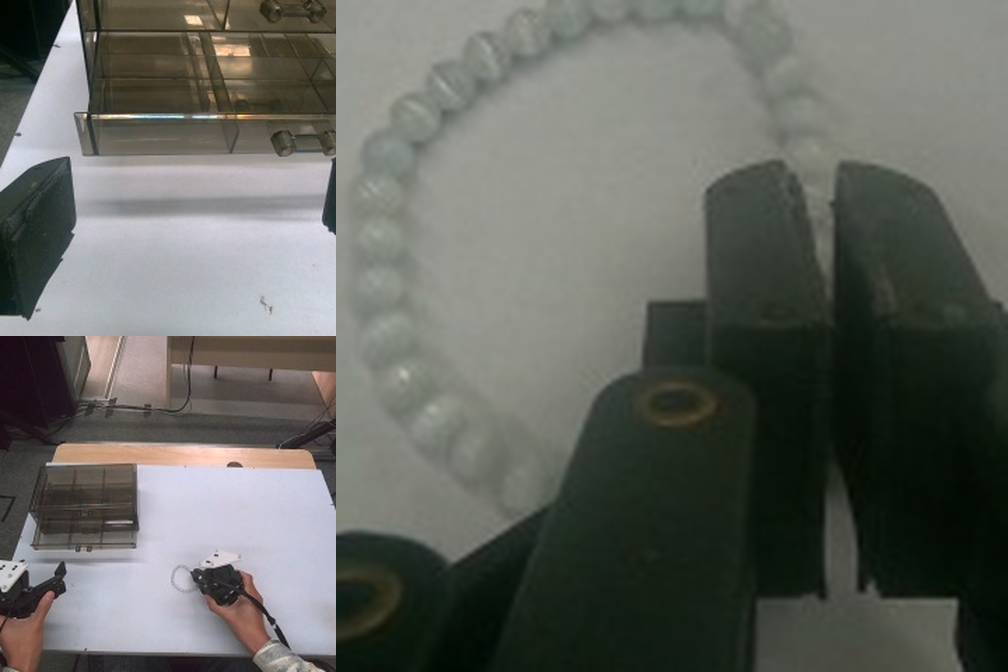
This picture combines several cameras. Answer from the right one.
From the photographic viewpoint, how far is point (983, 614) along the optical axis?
7.8cm

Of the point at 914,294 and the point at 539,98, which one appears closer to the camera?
the point at 914,294

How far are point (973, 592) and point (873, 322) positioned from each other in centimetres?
2.3

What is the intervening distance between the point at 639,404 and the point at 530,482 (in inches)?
1.26

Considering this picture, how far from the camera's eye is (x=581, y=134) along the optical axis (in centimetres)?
12.0

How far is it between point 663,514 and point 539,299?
53mm

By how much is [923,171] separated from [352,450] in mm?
71

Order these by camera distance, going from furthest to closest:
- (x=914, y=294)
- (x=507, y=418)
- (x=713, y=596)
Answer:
(x=507, y=418) > (x=914, y=294) > (x=713, y=596)

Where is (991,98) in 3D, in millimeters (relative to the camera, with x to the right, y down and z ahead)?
(40, -29, 118)

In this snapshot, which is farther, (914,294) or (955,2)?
(955,2)

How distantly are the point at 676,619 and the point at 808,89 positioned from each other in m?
0.08

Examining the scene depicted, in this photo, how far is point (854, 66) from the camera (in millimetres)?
121

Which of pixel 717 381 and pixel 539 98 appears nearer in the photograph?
pixel 717 381

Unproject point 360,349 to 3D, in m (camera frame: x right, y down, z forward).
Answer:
(-0.034, 0.001, 0.112)

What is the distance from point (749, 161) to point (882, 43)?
0.079 feet

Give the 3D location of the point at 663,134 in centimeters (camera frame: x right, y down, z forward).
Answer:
(-0.1, -2.4, 11.9)

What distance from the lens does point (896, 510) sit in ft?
0.27

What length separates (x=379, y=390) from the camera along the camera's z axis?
0.362 ft

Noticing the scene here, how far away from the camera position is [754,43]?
0.401ft

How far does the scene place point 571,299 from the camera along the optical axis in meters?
0.11

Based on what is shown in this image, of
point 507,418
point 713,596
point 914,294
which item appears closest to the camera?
point 713,596

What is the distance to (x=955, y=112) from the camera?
0.12m

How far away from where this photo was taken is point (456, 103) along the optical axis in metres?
0.12
